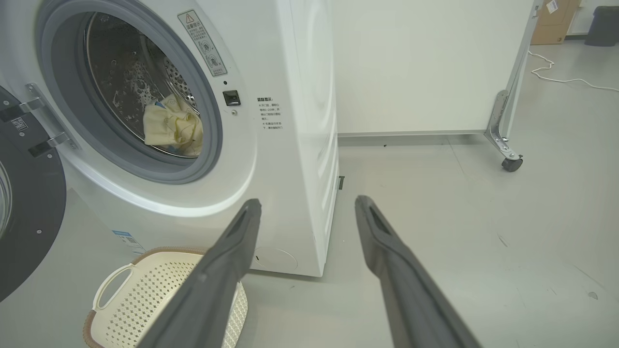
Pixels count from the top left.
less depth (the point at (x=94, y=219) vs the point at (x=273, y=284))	the point at (x=273, y=284)
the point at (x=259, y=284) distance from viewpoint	61.5 cm
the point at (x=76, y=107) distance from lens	43.2 cm
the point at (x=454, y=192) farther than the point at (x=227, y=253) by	72.0 cm
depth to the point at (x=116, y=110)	51.8 cm
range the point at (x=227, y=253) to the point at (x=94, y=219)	120.8 cm
